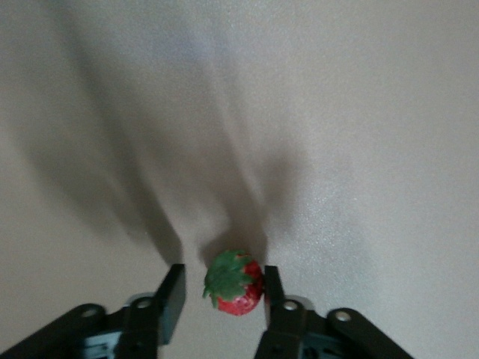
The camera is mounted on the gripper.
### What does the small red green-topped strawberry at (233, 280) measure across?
Around 0.030 m, I'd say.

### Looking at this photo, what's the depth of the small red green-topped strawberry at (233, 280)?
0.141 m or so.

